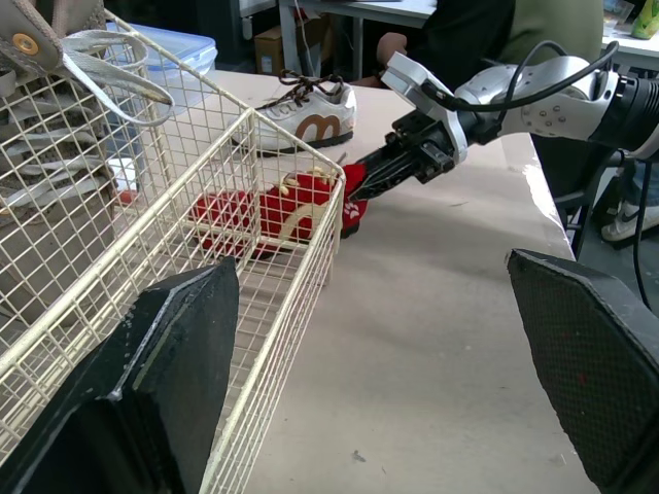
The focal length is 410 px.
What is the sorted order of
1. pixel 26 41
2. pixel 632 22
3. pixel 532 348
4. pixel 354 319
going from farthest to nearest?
pixel 632 22, pixel 354 319, pixel 26 41, pixel 532 348

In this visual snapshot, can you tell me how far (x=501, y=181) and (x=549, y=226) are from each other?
3.37 inches

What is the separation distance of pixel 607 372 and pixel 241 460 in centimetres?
20.6

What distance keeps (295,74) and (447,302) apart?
1.047 ft

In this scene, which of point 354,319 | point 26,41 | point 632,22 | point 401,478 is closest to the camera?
point 26,41

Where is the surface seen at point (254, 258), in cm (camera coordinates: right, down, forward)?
(-6.8, 1.1, 35.4)

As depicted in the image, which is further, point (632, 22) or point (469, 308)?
point (632, 22)

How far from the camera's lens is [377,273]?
0.353 metres

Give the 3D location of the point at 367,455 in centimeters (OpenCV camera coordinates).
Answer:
(2.0, 12.3, 23.8)

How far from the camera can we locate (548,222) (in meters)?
0.421

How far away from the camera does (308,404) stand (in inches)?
10.20

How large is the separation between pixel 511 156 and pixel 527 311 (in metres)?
0.482

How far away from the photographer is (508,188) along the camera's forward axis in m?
0.466

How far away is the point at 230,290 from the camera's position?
0.095 meters

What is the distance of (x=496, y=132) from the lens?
0.348 metres

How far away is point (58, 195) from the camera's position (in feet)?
0.769

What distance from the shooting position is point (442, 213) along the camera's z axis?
1.388 ft

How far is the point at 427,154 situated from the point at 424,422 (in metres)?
0.204

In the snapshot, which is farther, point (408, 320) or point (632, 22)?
point (632, 22)

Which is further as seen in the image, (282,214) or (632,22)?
(632,22)

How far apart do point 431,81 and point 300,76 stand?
0.212 m

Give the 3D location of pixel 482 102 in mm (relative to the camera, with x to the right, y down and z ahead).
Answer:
(122, -118, 329)

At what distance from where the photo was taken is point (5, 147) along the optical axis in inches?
7.93
